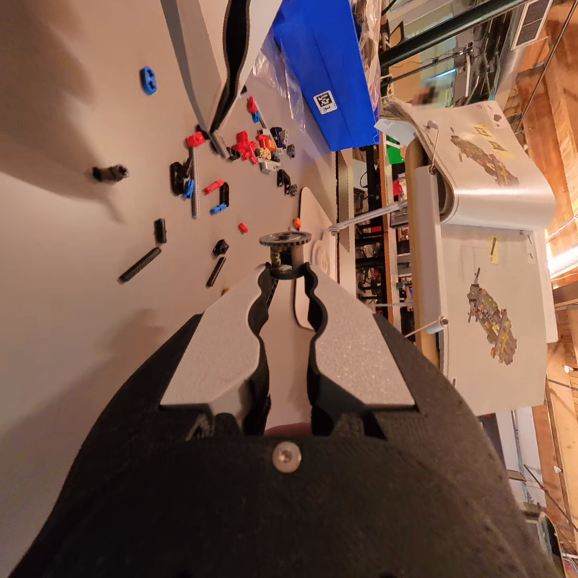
<question>What's the range from the camera to point column 73, row 128?
[A] 5.0 inches
[B] 2.8 inches</question>
<answer>[A]</answer>
<question>distance camera point column 463, row 84
[A] 71.3 inches
[B] 34.6 inches</question>
<answer>[A]</answer>
<question>Tell me how far it is between point column 469, row 222 and point column 463, row 84.
[A] 92.2 inches
[B] 191.2 inches
[C] 44.5 inches</question>
<answer>[A]</answer>
<question>Point column 8, row 212 and point column 73, row 128: distance?
[A] 2.2 inches
[B] 0.5 inches
[C] 4.6 inches
[D] 1.1 inches</question>
<answer>[A]</answer>
<question>Compute the norm of the vector from point column 191, row 91 to point column 153, row 122.
[A] 1.5 inches
[B] 3.0 inches
[C] 6.2 inches</question>
<answer>[B]</answer>
